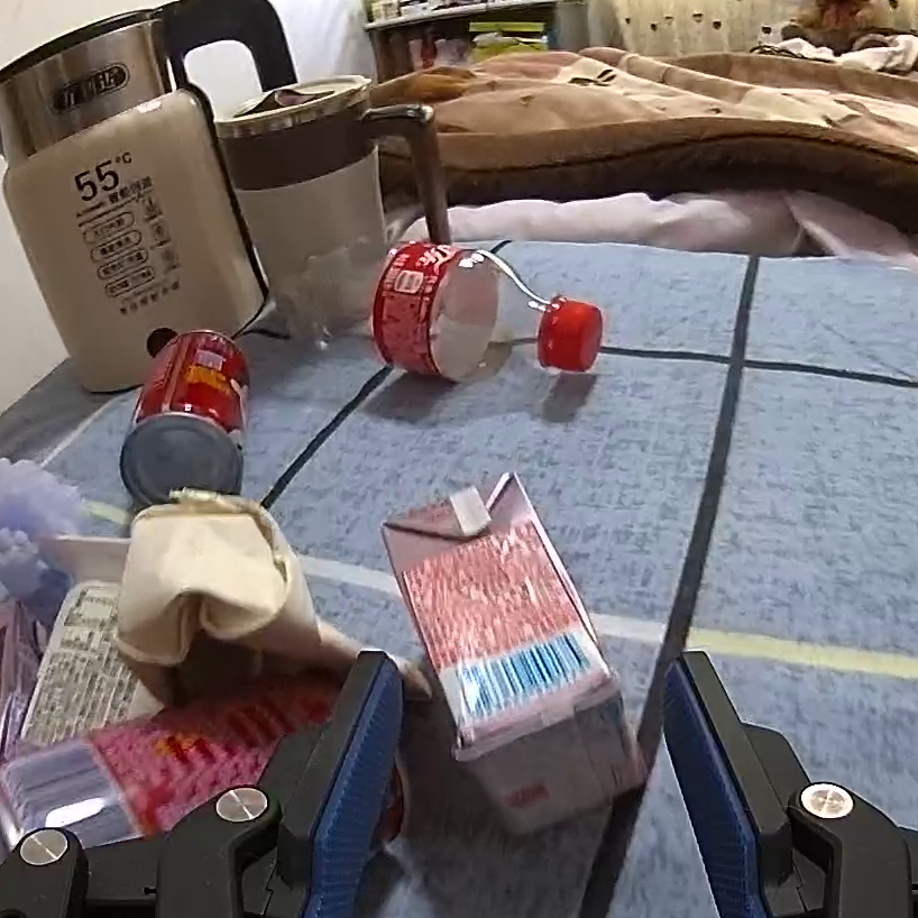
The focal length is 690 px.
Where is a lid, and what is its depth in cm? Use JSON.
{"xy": [571, 330], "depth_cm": 26.9}
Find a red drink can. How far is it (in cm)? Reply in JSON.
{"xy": [184, 441], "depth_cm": 23.9}
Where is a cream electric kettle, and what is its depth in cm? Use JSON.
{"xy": [116, 187], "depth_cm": 29.4}
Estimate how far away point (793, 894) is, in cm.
6.6
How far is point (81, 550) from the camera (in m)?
0.164
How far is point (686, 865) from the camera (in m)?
0.140
